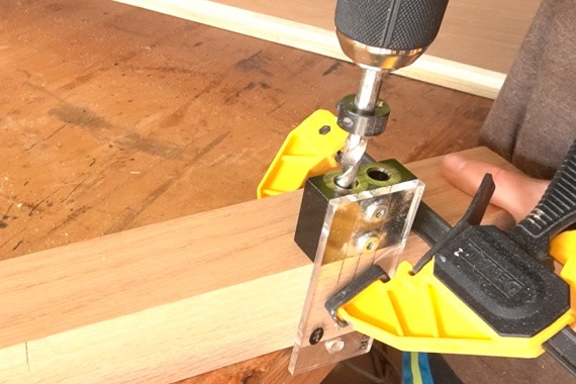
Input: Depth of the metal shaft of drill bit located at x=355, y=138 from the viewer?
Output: 42.1 centimeters
